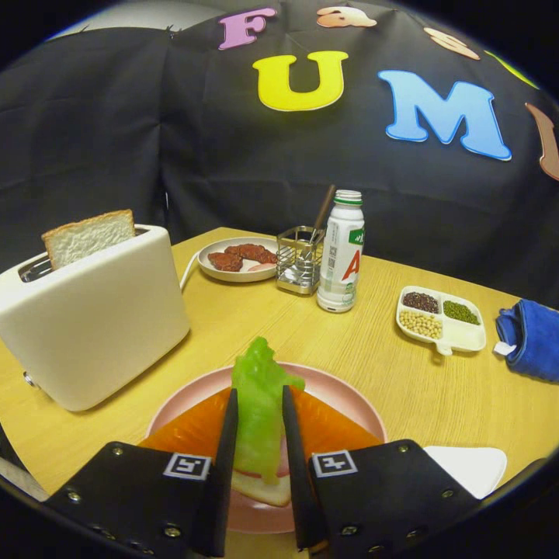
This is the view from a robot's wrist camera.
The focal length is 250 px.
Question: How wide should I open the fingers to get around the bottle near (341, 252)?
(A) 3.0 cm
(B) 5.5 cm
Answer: B

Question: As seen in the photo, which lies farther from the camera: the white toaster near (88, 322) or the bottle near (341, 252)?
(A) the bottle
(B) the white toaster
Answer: A

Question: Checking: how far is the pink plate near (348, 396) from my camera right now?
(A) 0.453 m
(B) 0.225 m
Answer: B

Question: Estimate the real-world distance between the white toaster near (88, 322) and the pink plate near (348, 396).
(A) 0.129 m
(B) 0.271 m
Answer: B

